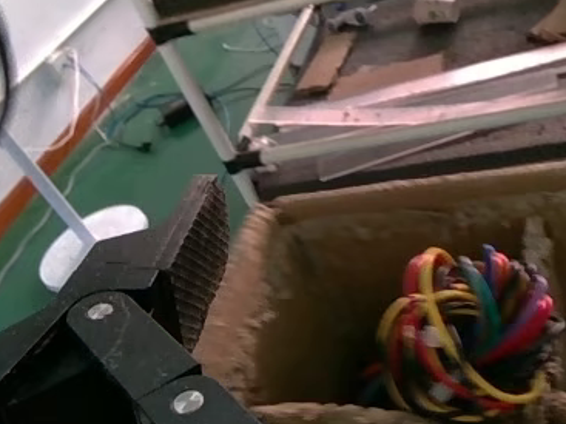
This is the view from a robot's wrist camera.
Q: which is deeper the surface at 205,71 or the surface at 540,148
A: the surface at 205,71
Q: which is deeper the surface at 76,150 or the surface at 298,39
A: the surface at 76,150
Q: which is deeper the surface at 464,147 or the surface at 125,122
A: the surface at 125,122
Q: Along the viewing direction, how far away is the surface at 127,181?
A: 2.55 m
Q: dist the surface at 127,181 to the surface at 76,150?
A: 0.46 m
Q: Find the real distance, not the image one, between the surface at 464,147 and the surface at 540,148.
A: 0.14 m
